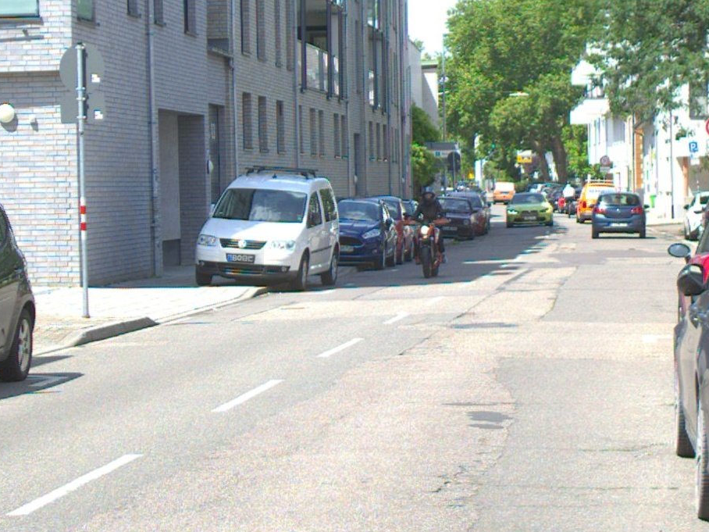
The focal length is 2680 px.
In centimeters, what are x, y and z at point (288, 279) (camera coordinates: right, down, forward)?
(-105, 21, 4235)

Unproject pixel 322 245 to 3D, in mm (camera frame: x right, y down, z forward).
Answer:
(-501, -322, 42477)

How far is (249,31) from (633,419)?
3986 centimetres

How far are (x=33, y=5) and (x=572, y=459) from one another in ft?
87.7

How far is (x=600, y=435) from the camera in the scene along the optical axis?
16441mm

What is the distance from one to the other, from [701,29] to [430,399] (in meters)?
62.7

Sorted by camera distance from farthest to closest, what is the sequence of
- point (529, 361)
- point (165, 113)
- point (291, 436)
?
1. point (165, 113)
2. point (529, 361)
3. point (291, 436)

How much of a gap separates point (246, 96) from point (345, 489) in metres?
43.8

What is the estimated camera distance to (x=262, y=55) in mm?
58600

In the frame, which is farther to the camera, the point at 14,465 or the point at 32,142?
the point at 32,142

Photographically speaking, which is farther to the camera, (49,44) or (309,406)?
(49,44)

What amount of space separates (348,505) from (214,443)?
141 inches

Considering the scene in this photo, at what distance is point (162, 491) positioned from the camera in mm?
12918

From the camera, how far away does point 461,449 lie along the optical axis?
601 inches

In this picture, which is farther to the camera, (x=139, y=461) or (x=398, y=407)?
(x=398, y=407)

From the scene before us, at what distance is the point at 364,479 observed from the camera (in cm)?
1358

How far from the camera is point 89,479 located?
44.9 ft

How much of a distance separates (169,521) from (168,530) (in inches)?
11.7

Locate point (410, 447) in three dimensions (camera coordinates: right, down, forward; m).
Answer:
(0.32, 1.03, 15.41)

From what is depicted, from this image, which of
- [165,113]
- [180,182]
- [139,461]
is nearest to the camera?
[139,461]

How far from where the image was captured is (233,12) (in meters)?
56.7

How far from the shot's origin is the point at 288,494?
12.8 metres

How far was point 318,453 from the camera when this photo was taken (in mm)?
14956
